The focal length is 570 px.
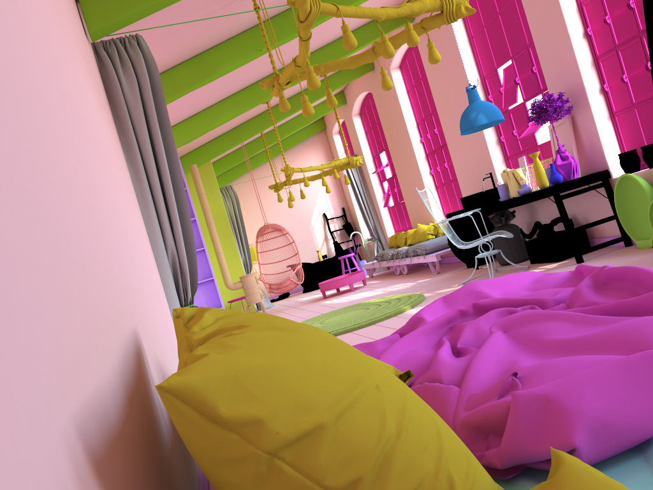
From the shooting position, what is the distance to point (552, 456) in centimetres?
110

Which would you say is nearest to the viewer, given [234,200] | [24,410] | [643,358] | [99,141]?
[24,410]

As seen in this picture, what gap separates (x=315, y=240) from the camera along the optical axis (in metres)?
14.5

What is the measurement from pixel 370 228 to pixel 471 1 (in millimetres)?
6125

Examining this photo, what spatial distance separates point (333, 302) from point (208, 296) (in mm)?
1985

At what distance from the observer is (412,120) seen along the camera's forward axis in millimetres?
10068

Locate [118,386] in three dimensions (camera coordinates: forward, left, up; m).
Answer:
(1.19, 0.44, -0.28)

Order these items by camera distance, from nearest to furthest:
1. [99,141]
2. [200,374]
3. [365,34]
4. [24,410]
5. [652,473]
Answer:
[24,410]
[200,374]
[652,473]
[99,141]
[365,34]

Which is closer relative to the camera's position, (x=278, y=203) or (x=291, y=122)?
(x=291, y=122)

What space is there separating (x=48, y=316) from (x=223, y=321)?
544mm

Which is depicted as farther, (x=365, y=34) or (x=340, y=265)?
(x=340, y=265)

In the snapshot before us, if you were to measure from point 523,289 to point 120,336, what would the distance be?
6.85 ft

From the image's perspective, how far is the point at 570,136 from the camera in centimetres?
604

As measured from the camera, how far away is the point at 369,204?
42.0 feet

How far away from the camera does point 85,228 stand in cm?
138

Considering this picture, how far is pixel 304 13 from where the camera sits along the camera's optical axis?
3.77 metres

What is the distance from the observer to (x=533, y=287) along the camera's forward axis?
285 centimetres

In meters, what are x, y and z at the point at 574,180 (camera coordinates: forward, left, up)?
(5.66, -2.48, 0.71)

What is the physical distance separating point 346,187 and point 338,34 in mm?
6425

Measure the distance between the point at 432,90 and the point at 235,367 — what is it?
8541mm

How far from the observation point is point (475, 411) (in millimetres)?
1428

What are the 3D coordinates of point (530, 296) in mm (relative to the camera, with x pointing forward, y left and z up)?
(2468, -889, -196)

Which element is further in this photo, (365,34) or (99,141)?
(365,34)
